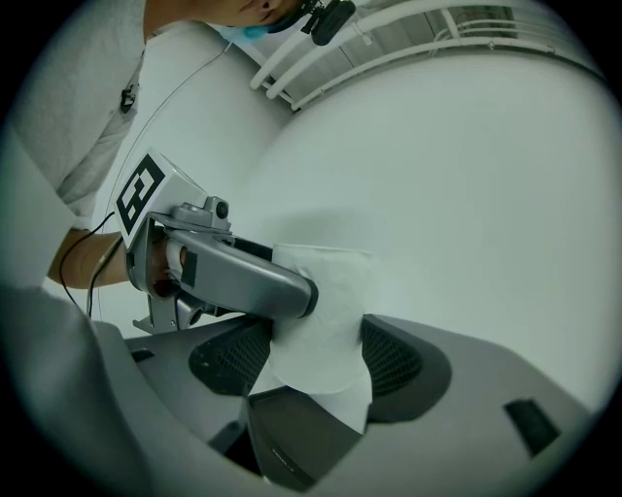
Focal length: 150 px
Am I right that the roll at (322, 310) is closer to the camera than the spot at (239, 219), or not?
yes

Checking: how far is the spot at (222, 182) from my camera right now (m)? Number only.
0.848

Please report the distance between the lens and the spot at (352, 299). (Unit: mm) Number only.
84

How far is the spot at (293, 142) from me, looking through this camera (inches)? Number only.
28.0

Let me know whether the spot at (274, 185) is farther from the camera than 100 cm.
no

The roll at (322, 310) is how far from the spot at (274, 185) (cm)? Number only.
59.5

